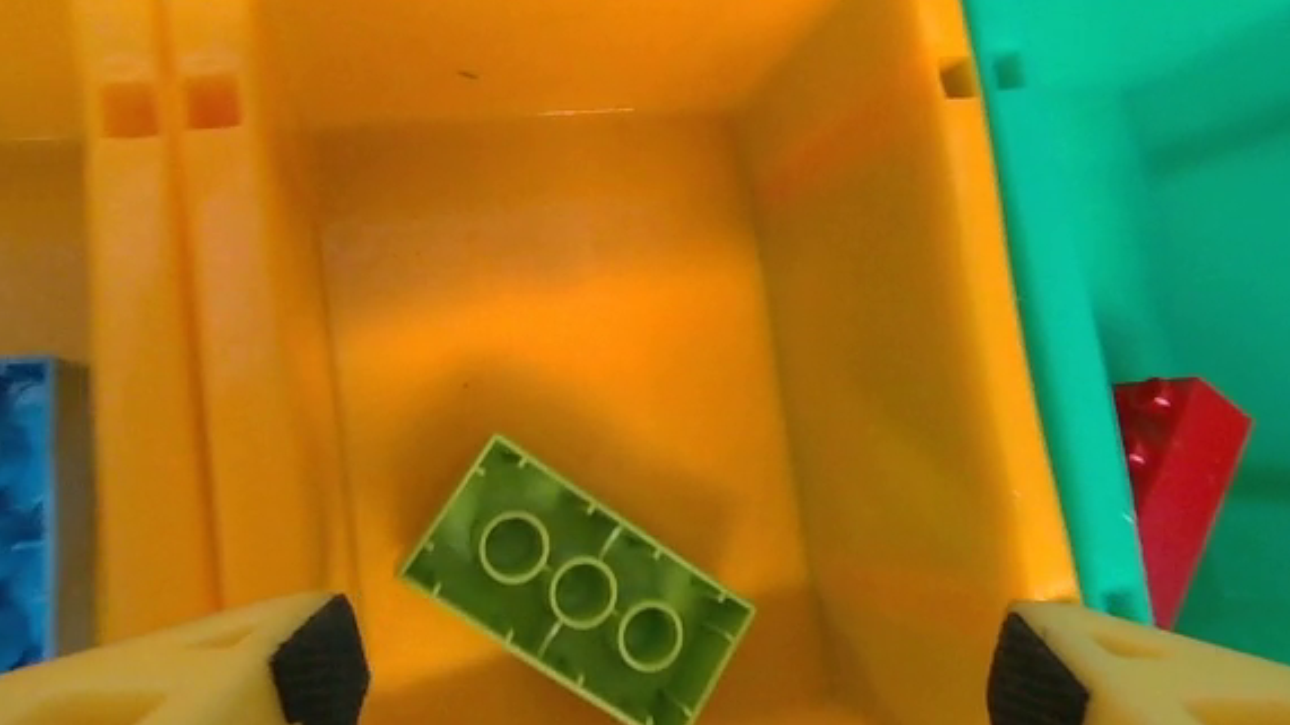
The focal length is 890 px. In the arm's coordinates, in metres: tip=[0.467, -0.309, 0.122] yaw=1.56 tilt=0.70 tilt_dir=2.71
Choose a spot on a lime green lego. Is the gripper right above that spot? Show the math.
Lime green lego: at (574, 586)
Where the gripper would land: (540, 569)
Gap right in the picture ≈ 0.008 m
Gap up in the picture ≈ -0.004 m
Picture right, in the arm's axes = (cos(yaw), sin(yaw)) = (cos(1.56), sin(1.56)) = (0.011, 1.000)
Picture up, in the arm's axes = (-sin(yaw), cos(yaw)) = (-1.000, 0.011)
Move = gap right · picture right + gap up · picture up = 0.008 · (0.011, 1.000) + (-0.004) · (-1.000, 0.011) = (0.004, 0.008) m
Goal = tip + move = (0.467, -0.309) + (0.004, 0.008) = (0.471, -0.301) m
Distance to move = √(0.004² + 0.008²) = 0.009 m
Lined up (within 0.02 m)? 0.009 < 0.02, so yes
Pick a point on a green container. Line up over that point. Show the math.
Green container: at (1180, 107)
Where the gripper would land: (540, 569)
Gap right in the picture ≈ 0.169 m
Gap up in the picture ≈ 0.115 m
Picture right, in the arm's axes = (cos(yaw), sin(yaw)) = (cos(1.56), sin(1.56)) = (0.011, 1.000)
Picture up, in the arm's axes = (-sin(yaw), cos(yaw)) = (-1.000, 0.011)
Move = gap right · picture right + gap up · picture up = 0.169 · (0.011, 1.000) + 0.115 · (-1.000, 0.011) = (-0.113, 0.170) m
Goal = tip + move = (0.467, -0.309) + (-0.113, 0.170) = (0.354, -0.139) m
Distance to move = √((-0.113)² + 0.170²) = 0.204 m
Already lined up (within 0.02 m)? 0.204 ≥ 0.02, so no
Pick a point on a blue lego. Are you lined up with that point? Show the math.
Blue lego: at (1, 502)
Where the gripper would land: (540, 569)
Gap right in the picture ≈ -0.089 m
Gap up in the picture ≈ 0.012 m
Picture right, in the arm's axes = (cos(yaw), sin(yaw)) = (cos(1.56), sin(1.56)) = (0.011, 1.000)
Picture up, in the arm's axes = (-sin(yaw), cos(yaw)) = (-1.000, 0.011)
Move = gap right · picture right + gap up · picture up = -0.089 · (0.011, 1.000) + 0.012 · (-1.000, 0.011) = (-0.013, -0.089) m
Goal = tip + move = (0.467, -0.309) + (-0.013, -0.089) = (0.454, -0.398) m
Distance to move = √((-0.013)² + (-0.089)²) = 0.090 m
Lined up (within 0.02 m)? 0.090 ≥ 0.02, so no
